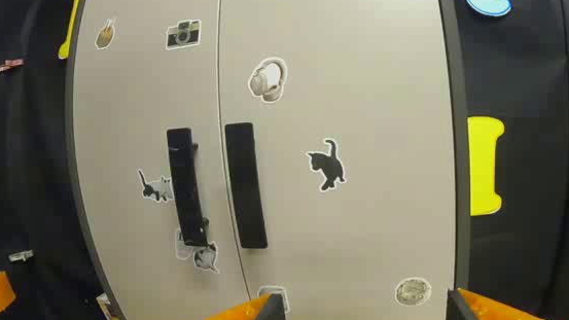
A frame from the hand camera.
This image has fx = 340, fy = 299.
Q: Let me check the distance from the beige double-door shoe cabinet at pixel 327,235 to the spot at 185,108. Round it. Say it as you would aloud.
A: twenty-three centimetres
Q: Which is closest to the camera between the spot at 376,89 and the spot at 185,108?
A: the spot at 376,89
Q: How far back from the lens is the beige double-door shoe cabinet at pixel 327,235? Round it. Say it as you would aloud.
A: thirty-five centimetres
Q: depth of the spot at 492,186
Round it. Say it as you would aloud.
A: seventy-four centimetres
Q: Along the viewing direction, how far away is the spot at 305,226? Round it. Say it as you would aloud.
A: thirty-five centimetres
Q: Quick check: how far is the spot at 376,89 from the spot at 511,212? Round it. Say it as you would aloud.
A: seventy-five centimetres
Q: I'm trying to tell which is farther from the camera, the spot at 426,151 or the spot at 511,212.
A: the spot at 511,212
